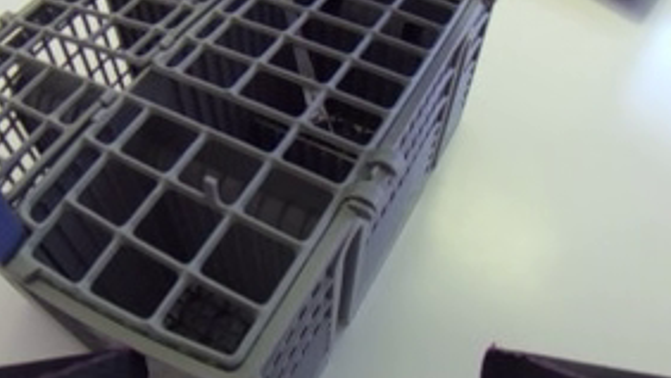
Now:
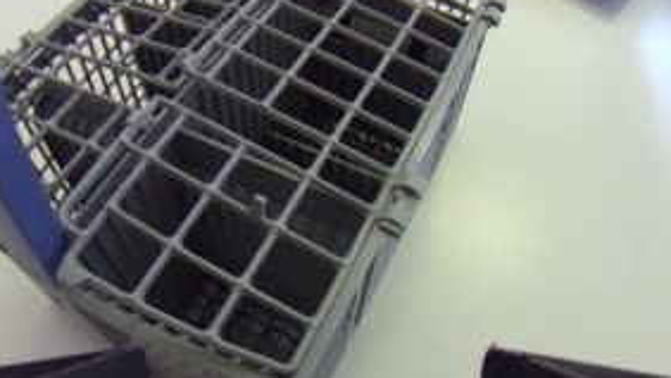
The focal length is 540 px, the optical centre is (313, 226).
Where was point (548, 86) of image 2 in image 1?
[577, 85]
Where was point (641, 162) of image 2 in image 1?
out of view
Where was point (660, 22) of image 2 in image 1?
out of view
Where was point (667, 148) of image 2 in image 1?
out of view
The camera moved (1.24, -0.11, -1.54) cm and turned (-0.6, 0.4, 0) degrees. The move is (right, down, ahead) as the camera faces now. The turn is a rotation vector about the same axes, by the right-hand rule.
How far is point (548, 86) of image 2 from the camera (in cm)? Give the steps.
Match in image 1: (577, 85)
Lens distortion: too large to triangulate
Depth ≈ 33.4 cm
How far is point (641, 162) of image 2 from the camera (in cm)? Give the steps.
Match in image 1: out of view, so can't triangulate
Depth ≈ 30.4 cm
